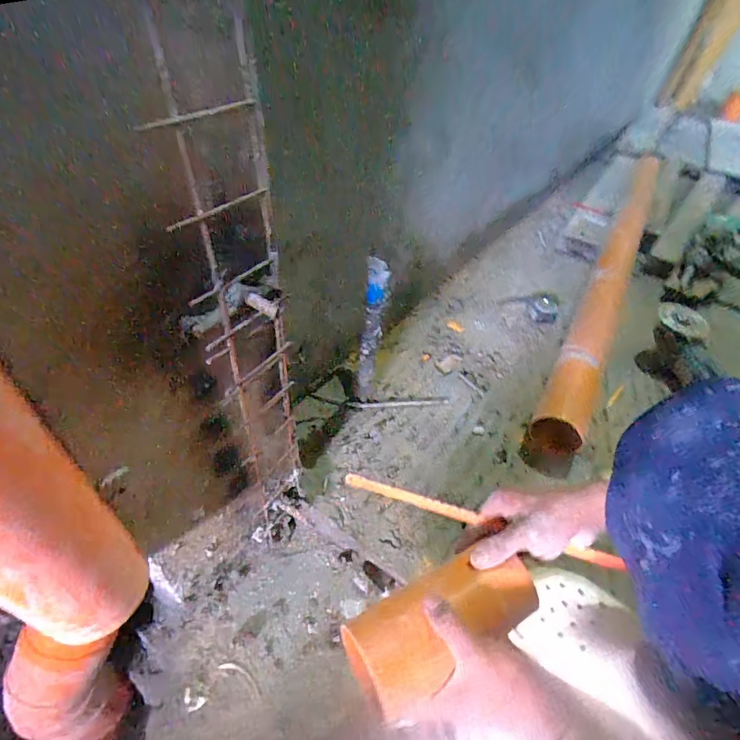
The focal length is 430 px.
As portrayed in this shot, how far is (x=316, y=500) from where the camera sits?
0.603 meters

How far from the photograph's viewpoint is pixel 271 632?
526 mm

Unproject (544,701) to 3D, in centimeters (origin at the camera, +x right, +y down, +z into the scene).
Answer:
(13.0, 24.6, 31.6)

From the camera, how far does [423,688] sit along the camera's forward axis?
35.6 centimetres

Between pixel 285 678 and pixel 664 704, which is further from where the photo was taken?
pixel 285 678

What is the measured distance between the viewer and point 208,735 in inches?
17.98

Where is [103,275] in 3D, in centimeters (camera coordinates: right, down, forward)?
(-18.7, -6.6, 29.9)

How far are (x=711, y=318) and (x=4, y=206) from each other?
4.327 ft

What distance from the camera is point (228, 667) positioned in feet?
1.633

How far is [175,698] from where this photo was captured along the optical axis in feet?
1.566

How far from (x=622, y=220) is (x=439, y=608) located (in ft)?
4.505

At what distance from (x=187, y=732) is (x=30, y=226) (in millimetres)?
519

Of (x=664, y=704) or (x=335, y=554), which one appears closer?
(x=664, y=704)

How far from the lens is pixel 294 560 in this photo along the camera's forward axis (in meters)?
0.575

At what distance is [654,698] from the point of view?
396mm

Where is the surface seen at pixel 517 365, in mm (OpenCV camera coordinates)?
(326, -9, 942)

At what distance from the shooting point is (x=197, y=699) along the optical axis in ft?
1.565

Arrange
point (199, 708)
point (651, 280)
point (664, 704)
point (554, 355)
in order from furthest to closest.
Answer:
point (651, 280), point (554, 355), point (199, 708), point (664, 704)

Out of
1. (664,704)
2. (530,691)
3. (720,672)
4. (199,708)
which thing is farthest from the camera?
(199,708)

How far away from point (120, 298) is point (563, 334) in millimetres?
872

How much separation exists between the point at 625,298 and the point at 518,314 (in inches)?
13.18

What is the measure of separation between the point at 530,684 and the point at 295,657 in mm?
297

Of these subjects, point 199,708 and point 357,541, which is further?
point 357,541
